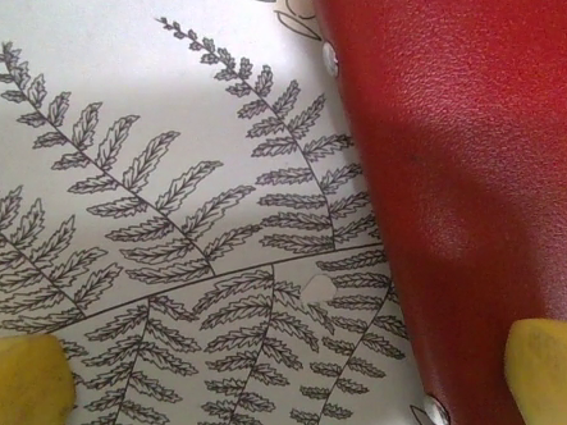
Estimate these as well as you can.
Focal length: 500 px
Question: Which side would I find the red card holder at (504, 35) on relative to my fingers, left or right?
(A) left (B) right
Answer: (B) right

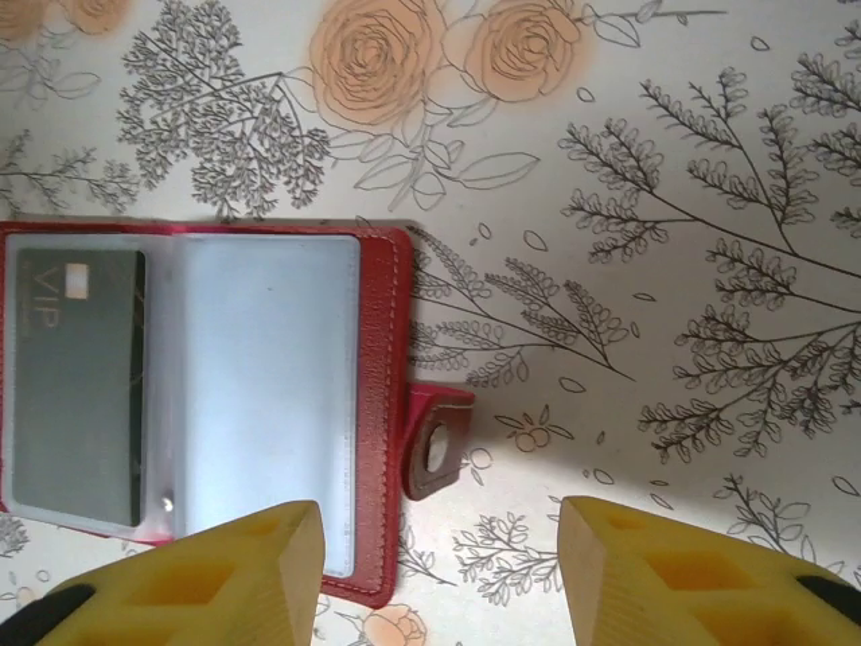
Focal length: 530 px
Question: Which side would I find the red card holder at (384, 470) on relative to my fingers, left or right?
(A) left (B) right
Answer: (A) left

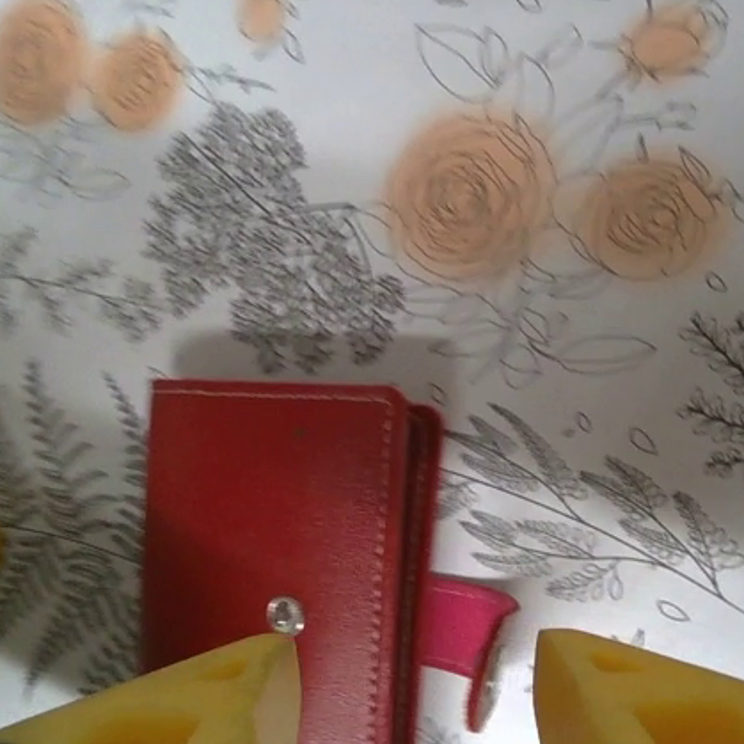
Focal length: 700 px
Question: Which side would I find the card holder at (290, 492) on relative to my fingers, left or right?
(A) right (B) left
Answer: (B) left

